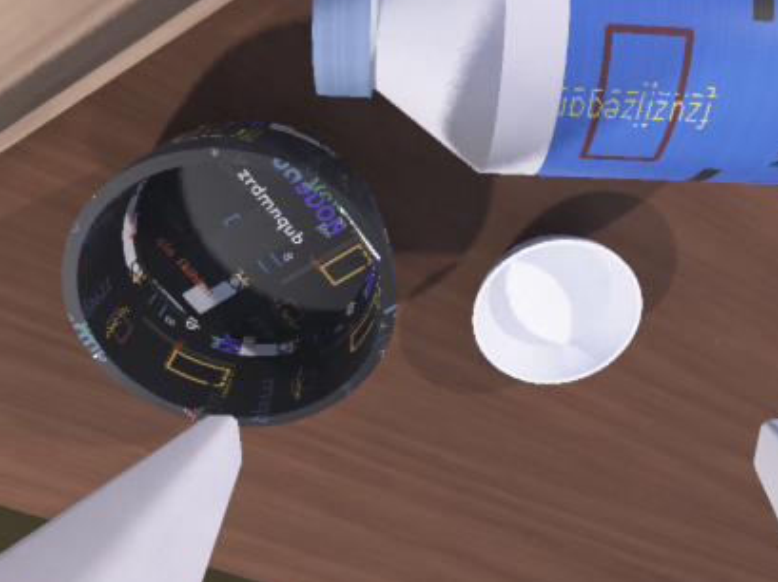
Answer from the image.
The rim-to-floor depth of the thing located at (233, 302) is 37 millimeters.
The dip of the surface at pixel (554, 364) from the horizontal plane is 69 deg.
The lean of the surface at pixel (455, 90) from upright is 51 deg.
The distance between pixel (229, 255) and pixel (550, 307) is 112 millimeters.
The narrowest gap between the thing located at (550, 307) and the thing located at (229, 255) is 29 millimeters.
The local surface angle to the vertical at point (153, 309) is 9 deg.
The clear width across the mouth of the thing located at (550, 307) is 54 millimeters.
